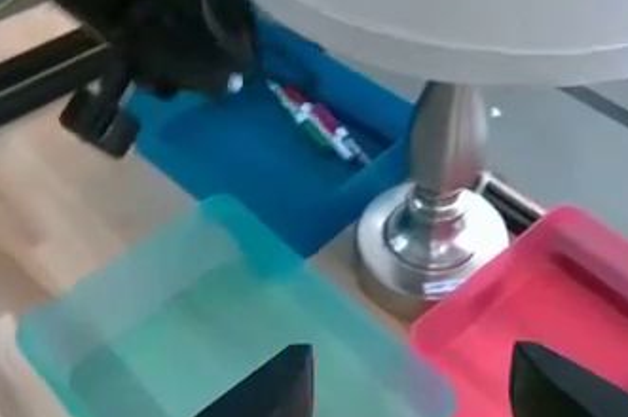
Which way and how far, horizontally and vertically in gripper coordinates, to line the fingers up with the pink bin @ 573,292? Right: 16.5 centimetres, then down: 14.6 centimetres.
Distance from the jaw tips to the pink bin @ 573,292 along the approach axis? 37.0 centimetres.
